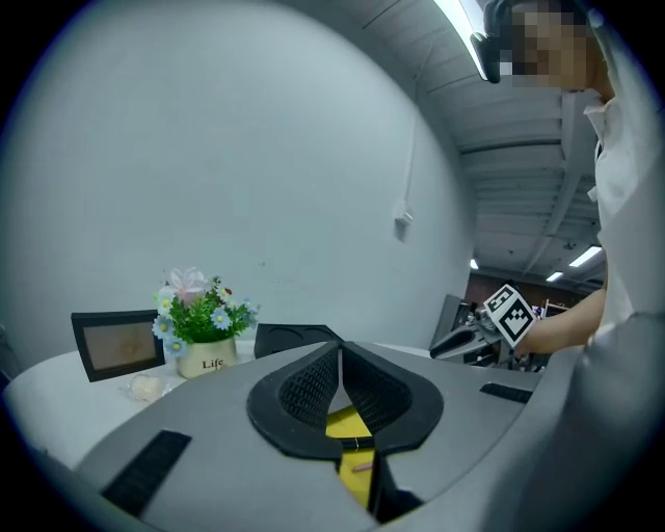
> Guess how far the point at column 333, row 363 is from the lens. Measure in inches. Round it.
4 inches
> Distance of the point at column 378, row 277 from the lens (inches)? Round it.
27 inches
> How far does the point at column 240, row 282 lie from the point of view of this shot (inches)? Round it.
15 inches
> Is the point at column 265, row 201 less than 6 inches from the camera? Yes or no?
No
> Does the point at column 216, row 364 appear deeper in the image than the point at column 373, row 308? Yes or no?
No
